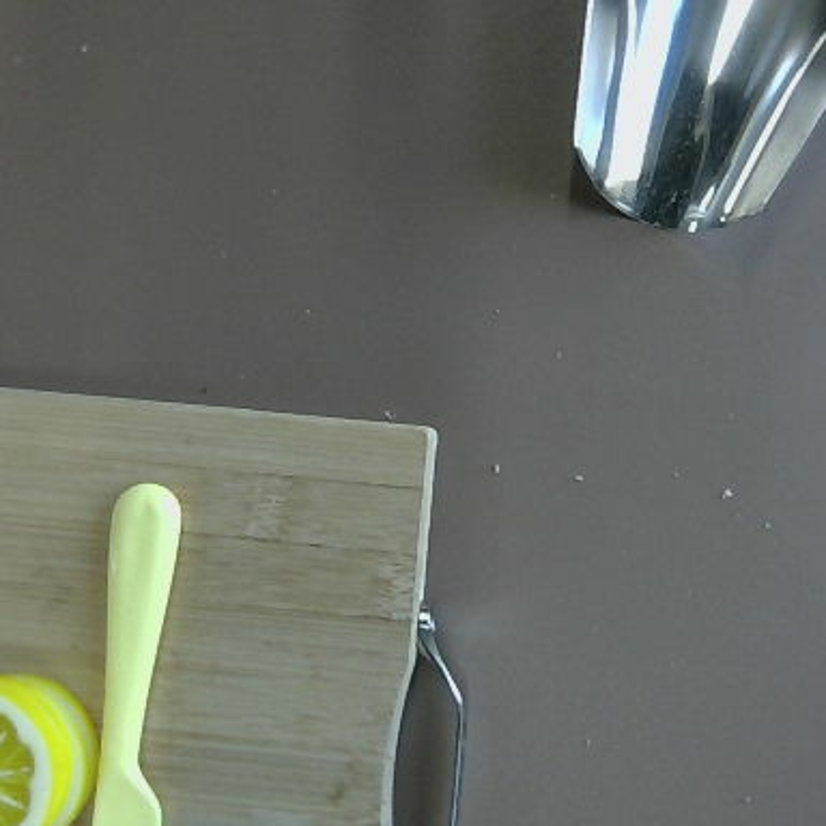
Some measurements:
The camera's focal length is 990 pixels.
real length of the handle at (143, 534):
4 in
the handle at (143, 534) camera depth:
13 in
